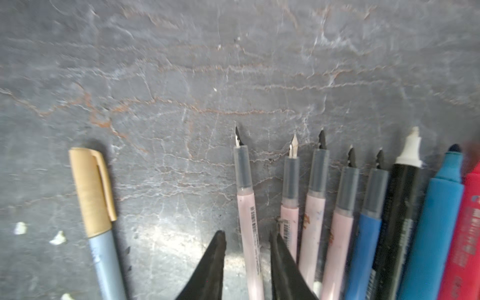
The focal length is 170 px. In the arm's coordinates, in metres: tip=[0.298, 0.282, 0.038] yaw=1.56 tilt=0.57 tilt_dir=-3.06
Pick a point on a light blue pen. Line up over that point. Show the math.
Light blue pen: pixel (370, 220)
Spot straight below the gripper: (246, 225)
Gap right in the image ≈ 0.082 m
Gap up in the image ≈ 0.005 m
Image right, in the arm's axes = (cos(yaw), sin(yaw)) = (cos(1.56), sin(1.56)) = (0.011, 1.000)
Image up, in the arm's axes = (-sin(yaw), cos(yaw)) = (-1.000, 0.011)
Move = gap right × image right + gap up × image up = 0.082 × (0.011, 1.000) + 0.005 × (-1.000, 0.011) = (-0.004, 0.082) m
New position = tip + move = (0.298, 0.282) + (-0.004, 0.082) = (0.294, 0.364) m
Distance to move = √((-0.004)² + 0.082²) = 0.082 m
Lined up before moving (within 0.02 m)? 0.082 ≥ 0.02, so no
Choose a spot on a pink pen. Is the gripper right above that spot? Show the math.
Pink pen: pixel (342, 221)
Spot straight below the gripper: (246, 225)
Gap right in the image ≈ 0.064 m
Gap up in the image ≈ 0.004 m
Image right, in the arm's axes = (cos(yaw), sin(yaw)) = (cos(1.56), sin(1.56)) = (0.011, 1.000)
Image up, in the arm's axes = (-sin(yaw), cos(yaw)) = (-1.000, 0.011)
Move = gap right × image right + gap up × image up = 0.064 × (0.011, 1.000) + 0.004 × (-1.000, 0.011) = (-0.003, 0.064) m
New position = tip + move = (0.298, 0.282) + (-0.003, 0.064) = (0.295, 0.346) m
Distance to move = √((-0.003)² + 0.064²) = 0.064 m
Lined up (within 0.02 m)? 0.064 ≥ 0.02, so no
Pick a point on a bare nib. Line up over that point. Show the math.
Bare nib: pixel (294, 144)
Spot straight below the gripper: (246, 225)
Gap right in the image ≈ 0.033 m
Gap up in the image ≈ 0.052 m
Image right, in the arm's axes = (cos(yaw), sin(yaw)) = (cos(1.56), sin(1.56)) = (0.011, 1.000)
Image up, in the arm's axes = (-sin(yaw), cos(yaw)) = (-1.000, 0.011)
Move = gap right × image right + gap up × image up = 0.033 × (0.011, 1.000) + 0.052 × (-1.000, 0.011) = (-0.052, 0.034) m
New position = tip + move = (0.298, 0.282) + (-0.052, 0.034) = (0.246, 0.316) m
Distance to move = √((-0.052)² + 0.034²) = 0.062 m
Lined up before moving (within 0.02 m)? 0.062 ≥ 0.02, so no
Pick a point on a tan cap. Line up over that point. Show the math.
Tan cap: pixel (89, 167)
Spot straight below the gripper: (246, 225)
Gap right in the image ≈ -0.108 m
Gap up in the image ≈ 0.038 m
Image right, in the arm's axes = (cos(yaw), sin(yaw)) = (cos(1.56), sin(1.56)) = (0.011, 1.000)
Image up, in the arm's axes = (-sin(yaw), cos(yaw)) = (-1.000, 0.011)
Move = gap right × image right + gap up × image up = -0.108 × (0.011, 1.000) + 0.038 × (-1.000, 0.011) = (-0.039, -0.108) m
New position = tip + move = (0.298, 0.282) + (-0.039, -0.108) = (0.259, 0.174) m
Distance to move = √((-0.039)² + (-0.108)²) = 0.115 m
Lined up before moving (within 0.02 m)? 0.115 ≥ 0.02, so no
